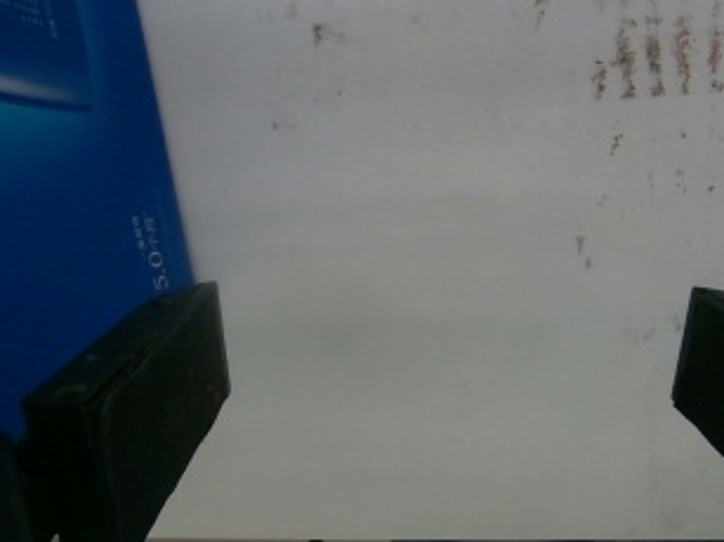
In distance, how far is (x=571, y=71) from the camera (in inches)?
8.06

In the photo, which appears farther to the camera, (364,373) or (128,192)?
(364,373)

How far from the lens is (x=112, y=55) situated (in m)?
0.201

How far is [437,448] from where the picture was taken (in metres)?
0.261

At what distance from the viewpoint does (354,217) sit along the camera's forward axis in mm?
235

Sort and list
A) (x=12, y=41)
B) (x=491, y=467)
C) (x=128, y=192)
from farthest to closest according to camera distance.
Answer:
(x=491, y=467)
(x=128, y=192)
(x=12, y=41)

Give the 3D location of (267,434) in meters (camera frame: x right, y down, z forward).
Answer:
(-0.049, 0.086, 0.273)

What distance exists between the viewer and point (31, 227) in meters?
0.159

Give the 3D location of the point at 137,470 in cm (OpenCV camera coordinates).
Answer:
(-2.9, 2.6, 6.9)

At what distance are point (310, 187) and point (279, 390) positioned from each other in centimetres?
10.5

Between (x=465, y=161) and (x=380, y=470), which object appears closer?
(x=465, y=161)

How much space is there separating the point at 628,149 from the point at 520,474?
0.168 metres

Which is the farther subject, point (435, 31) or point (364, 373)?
point (364, 373)

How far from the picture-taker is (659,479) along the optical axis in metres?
0.249

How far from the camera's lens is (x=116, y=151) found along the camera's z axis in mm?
200

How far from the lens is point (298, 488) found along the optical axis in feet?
0.917

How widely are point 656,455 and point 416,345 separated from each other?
13.4 cm

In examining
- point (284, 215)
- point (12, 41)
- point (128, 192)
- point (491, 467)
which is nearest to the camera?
point (12, 41)

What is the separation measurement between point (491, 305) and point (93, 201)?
0.168 metres

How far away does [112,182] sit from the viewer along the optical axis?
197mm

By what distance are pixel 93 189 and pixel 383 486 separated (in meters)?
0.198

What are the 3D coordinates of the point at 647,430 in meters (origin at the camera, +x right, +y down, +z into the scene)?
(0.141, 0.079, 0.242)

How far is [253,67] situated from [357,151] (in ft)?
0.187
